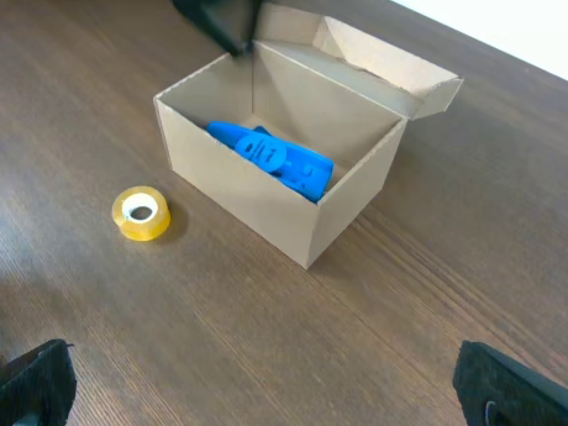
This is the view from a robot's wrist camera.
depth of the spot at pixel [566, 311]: 371 mm
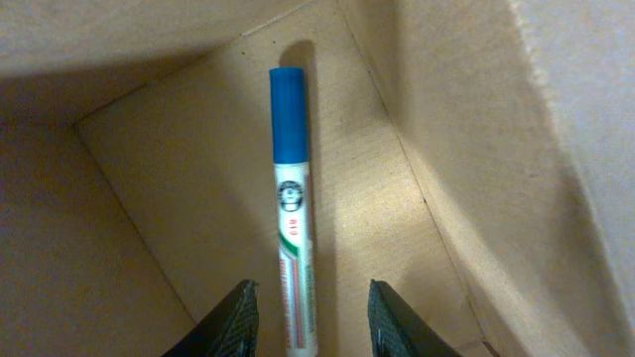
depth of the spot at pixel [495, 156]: 67 mm
